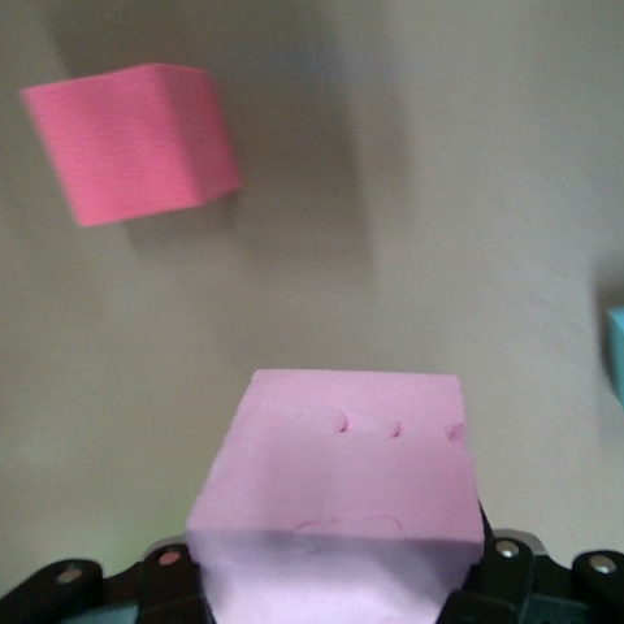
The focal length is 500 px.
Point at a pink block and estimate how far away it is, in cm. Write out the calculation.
Position in the image: (137, 142)
Edge pixels: (51, 159), (223, 124)
Size in pixels = sqrt((223 - 51)^2 + (159 - 124)^2) = 176 px
Actual size: about 8.1 cm
Distance from the camera = focal length * actual size / size in pixels = 500 * 8.1 / 176 = 23.0 cm
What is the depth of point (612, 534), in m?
0.354
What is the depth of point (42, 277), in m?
0.312
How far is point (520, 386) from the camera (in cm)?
31.3
